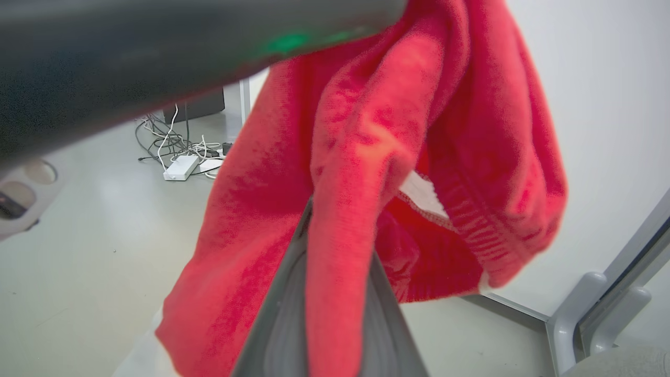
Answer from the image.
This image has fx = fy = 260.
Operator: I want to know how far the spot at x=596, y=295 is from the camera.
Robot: 20.4 inches
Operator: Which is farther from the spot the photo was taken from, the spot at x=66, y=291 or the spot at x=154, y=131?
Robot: The spot at x=154, y=131
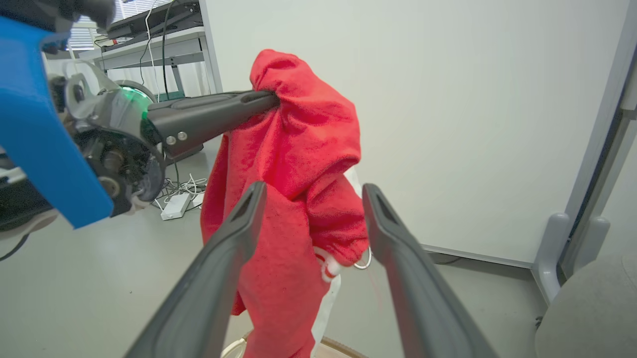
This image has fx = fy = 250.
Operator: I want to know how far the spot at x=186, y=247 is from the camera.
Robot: 37.6 inches
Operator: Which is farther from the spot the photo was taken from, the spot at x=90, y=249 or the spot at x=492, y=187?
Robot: The spot at x=90, y=249
